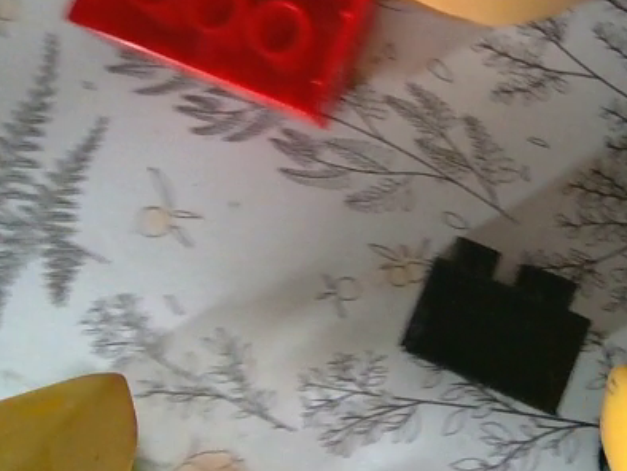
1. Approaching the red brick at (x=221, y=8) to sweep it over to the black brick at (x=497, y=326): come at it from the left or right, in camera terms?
left
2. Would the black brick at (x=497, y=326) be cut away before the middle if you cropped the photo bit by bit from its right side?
yes
